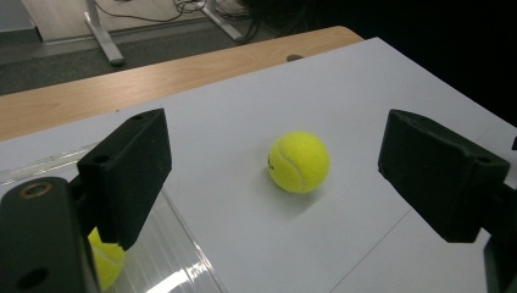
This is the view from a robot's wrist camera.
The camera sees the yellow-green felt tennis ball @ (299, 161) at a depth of 258 mm.
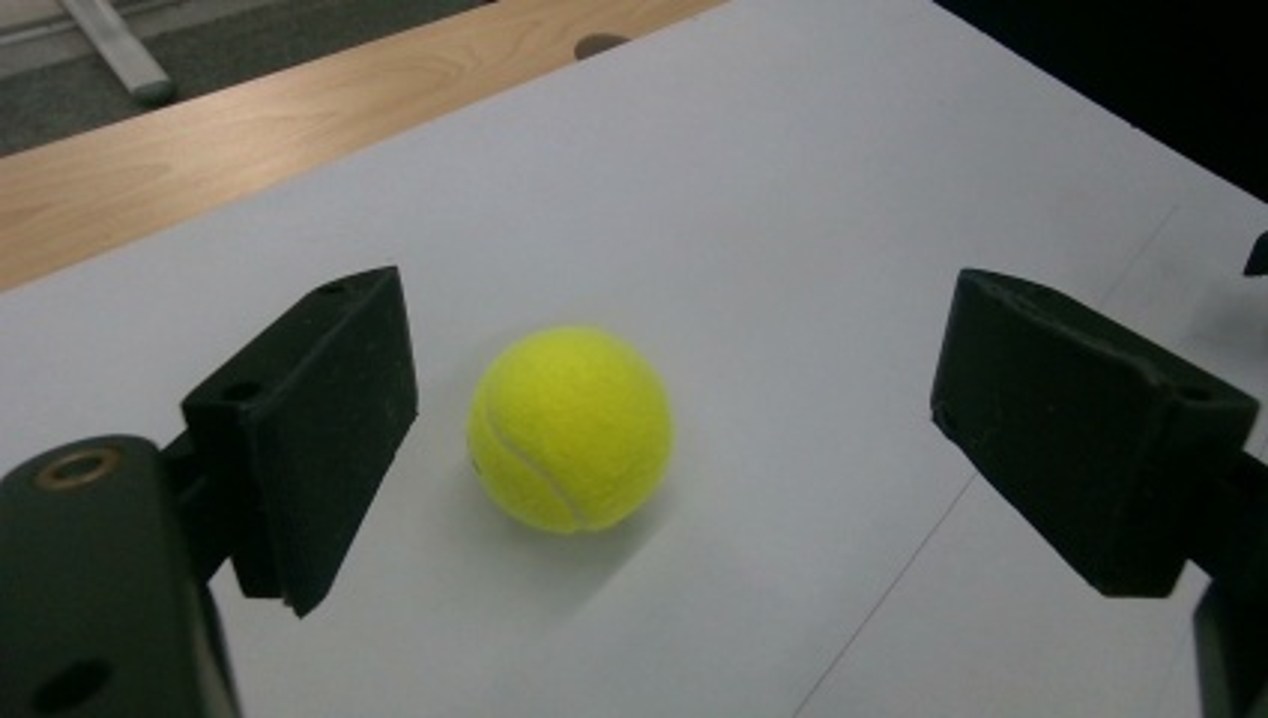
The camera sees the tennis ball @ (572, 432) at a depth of 183 mm.
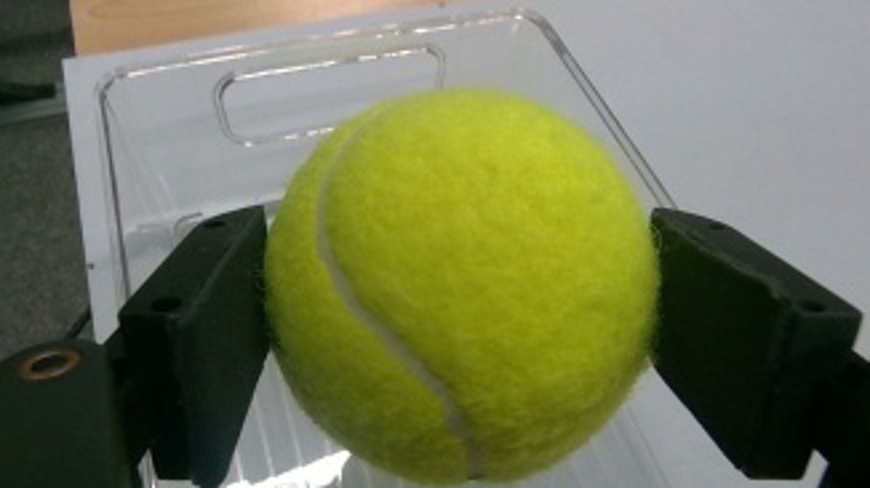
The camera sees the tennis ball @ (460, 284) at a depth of 84 mm.
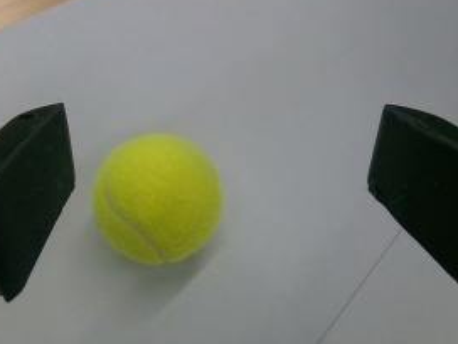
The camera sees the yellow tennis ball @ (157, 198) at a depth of 161 mm.
